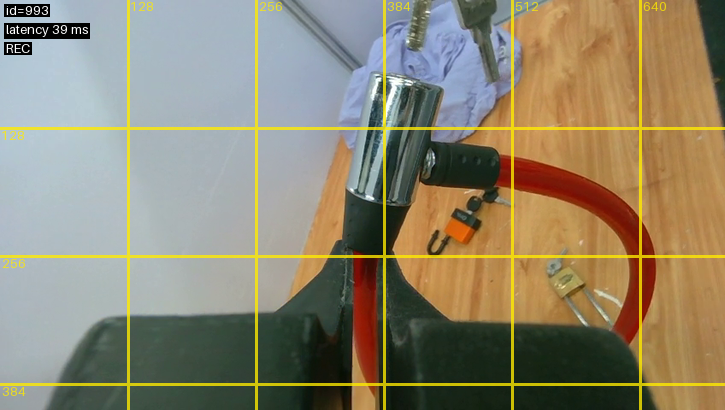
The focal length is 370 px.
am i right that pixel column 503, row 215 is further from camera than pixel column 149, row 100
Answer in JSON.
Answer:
{"value": false}
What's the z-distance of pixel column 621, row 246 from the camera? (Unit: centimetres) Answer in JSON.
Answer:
{"value_cm": 40.0}
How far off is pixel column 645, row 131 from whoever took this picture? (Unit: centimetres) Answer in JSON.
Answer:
{"value_cm": 43.9}
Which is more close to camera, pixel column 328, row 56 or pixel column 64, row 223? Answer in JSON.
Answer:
{"value": "pixel column 64, row 223"}
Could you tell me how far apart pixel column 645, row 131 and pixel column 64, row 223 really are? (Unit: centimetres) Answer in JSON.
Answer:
{"value_cm": 79.7}
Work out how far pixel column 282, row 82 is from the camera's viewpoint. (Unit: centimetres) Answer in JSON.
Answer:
{"value_cm": 85.4}
